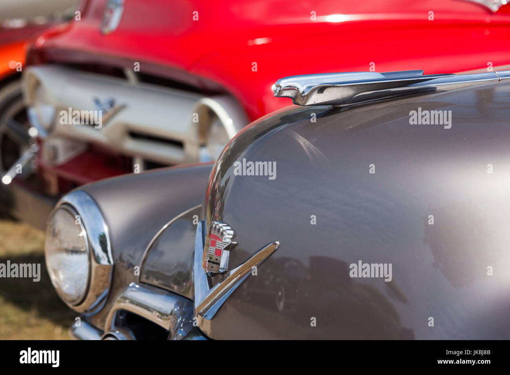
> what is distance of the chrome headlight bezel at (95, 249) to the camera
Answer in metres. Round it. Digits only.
1.6
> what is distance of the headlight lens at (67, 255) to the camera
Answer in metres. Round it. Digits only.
1.6
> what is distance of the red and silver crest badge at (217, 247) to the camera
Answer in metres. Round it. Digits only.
1.3
